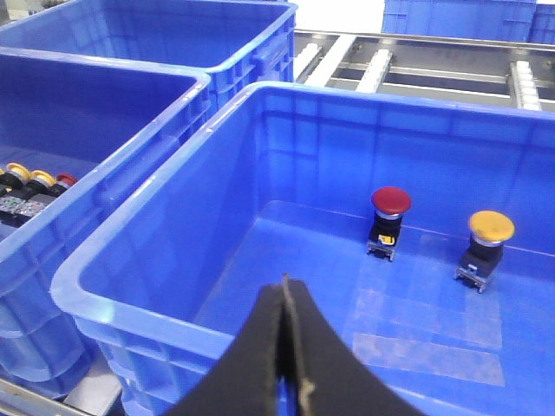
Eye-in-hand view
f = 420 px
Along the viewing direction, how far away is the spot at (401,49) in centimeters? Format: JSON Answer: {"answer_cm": 95}
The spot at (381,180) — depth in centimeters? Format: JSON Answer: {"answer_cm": 46}
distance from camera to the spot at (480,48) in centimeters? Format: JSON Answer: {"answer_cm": 89}
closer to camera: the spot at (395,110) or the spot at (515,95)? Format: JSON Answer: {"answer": "spot at (395,110)"}
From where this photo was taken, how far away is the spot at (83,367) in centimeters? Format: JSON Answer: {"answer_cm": 36}
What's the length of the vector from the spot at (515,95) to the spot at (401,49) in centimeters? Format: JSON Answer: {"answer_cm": 27}
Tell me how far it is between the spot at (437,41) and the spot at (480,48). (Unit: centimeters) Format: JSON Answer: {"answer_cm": 9}
